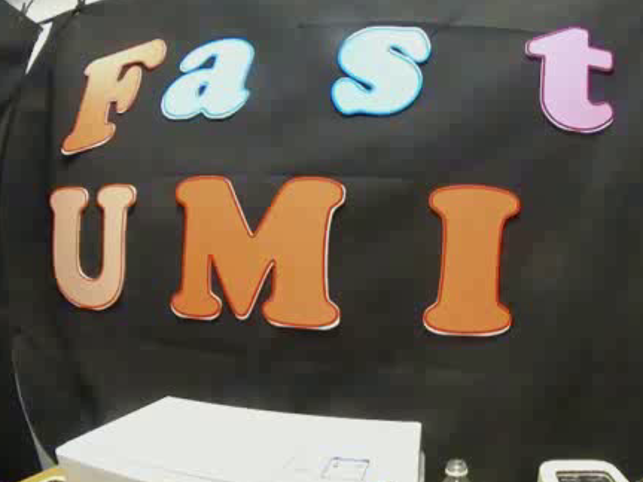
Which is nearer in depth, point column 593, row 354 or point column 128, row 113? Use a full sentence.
Of point column 593, row 354 and point column 128, row 113, the camera is closer to point column 593, row 354.
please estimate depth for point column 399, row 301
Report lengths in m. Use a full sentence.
The distance between the camera and point column 399, row 301 comes out to 0.882 metres.
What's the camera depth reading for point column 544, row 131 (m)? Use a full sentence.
Along the camera's viewing axis, point column 544, row 131 is 0.858 metres out.
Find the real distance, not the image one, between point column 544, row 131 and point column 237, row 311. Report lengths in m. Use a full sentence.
Measured point to point, point column 544, row 131 and point column 237, row 311 are 0.740 metres apart.
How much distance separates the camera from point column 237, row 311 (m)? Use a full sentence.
Point column 237, row 311 lies at roughly 0.949 metres from the camera.
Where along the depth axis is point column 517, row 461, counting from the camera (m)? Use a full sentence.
The estimated depth of point column 517, row 461 from the camera is 0.793 metres.
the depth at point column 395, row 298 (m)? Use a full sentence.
Along the camera's viewing axis, point column 395, row 298 is 0.884 metres out.
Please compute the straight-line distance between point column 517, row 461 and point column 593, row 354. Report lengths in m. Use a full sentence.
Measured point to point, point column 517, row 461 and point column 593, row 354 are 0.297 metres apart.
